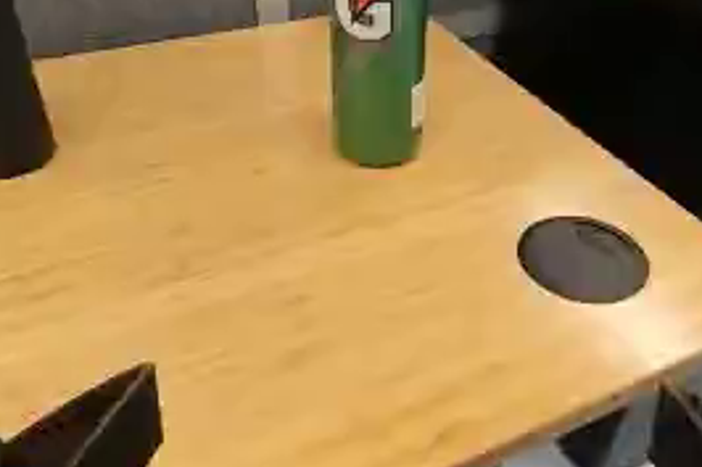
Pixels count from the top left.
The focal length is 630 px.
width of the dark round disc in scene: 8.9 cm
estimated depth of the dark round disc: 44.2 cm
